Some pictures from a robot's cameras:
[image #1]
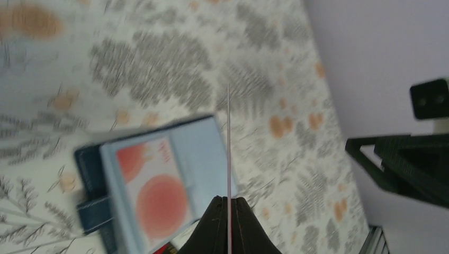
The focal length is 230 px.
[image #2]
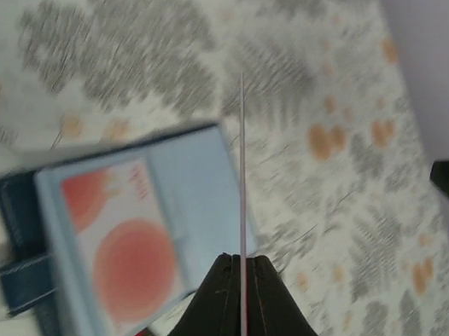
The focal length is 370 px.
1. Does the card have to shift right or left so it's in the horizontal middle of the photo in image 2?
Right.
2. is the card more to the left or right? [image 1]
Left.
